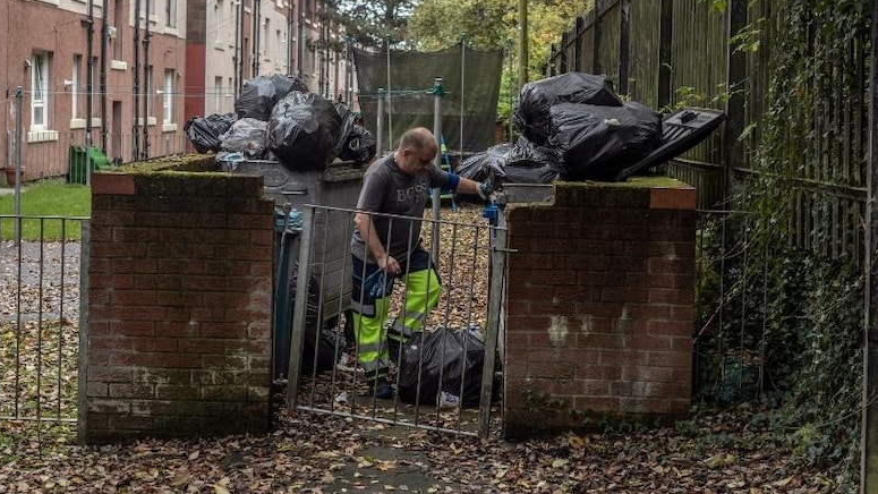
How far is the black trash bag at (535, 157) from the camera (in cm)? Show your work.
Opposite edges: (503, 169), (560, 169)
Physical span ≈ 34.5 cm
Span in the image = 560 - 503 = 57 px
Focal length ≈ 1180 px
Distance from the camera = focal length * physical span / span in the image = 1180 * 34.5 / 57 = 714.2 cm
